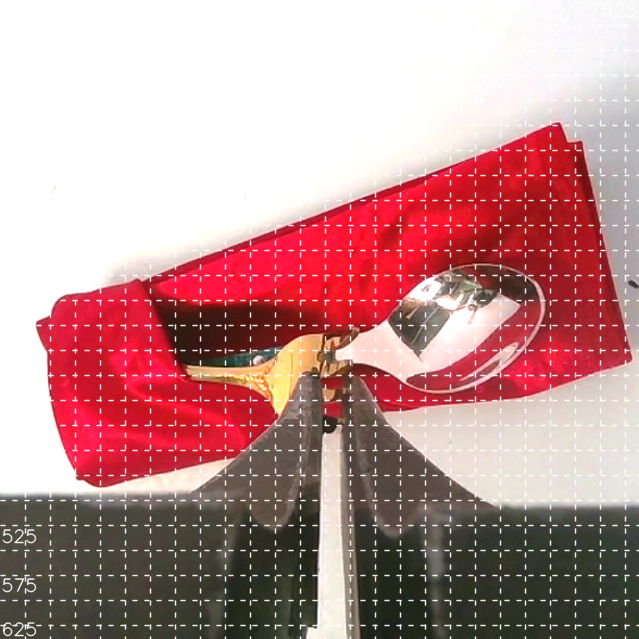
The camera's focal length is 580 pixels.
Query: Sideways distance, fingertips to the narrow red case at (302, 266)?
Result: Left by 1.2cm.
